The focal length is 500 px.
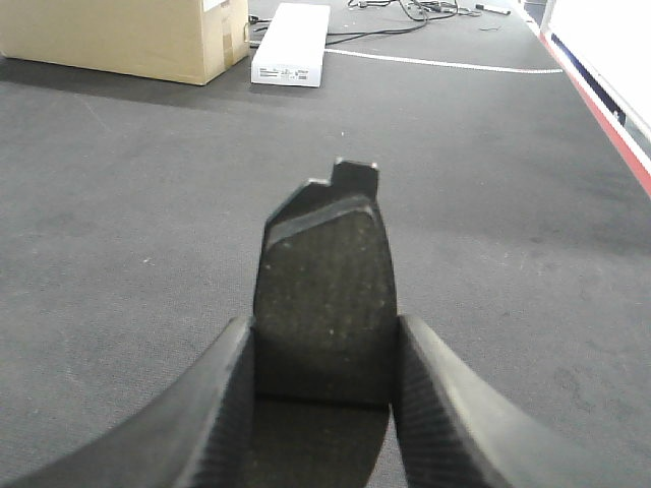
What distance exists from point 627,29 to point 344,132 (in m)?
0.68

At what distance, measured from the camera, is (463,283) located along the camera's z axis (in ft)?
1.75

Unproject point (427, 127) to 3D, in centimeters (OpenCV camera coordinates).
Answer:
(18.1, -17.8, 88.8)

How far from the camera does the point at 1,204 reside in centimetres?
61.5

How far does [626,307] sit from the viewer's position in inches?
20.28

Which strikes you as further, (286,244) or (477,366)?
(477,366)

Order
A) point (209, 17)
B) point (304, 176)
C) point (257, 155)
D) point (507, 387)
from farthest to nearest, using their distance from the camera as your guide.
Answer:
point (209, 17) > point (257, 155) > point (304, 176) > point (507, 387)

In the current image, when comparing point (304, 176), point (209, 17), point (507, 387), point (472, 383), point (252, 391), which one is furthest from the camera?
point (209, 17)

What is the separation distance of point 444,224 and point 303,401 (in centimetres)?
53.6

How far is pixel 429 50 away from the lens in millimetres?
1291

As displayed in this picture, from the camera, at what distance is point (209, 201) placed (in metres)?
0.64

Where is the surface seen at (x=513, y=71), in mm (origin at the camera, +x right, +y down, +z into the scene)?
(435, -363, 1168)

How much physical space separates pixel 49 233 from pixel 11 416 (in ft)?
0.81

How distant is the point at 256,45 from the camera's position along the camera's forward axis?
1.22 meters

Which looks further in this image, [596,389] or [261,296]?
[596,389]

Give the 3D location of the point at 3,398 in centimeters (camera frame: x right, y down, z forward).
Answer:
(-24.7, 13.1, 38.9)

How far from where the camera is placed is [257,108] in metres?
0.92

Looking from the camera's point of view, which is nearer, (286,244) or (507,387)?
(286,244)

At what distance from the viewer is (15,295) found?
19.04 inches

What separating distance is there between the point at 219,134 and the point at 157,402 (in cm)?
76.8

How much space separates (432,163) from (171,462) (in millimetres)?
742

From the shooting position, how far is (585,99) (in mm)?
1035

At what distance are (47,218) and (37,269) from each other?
0.334 ft
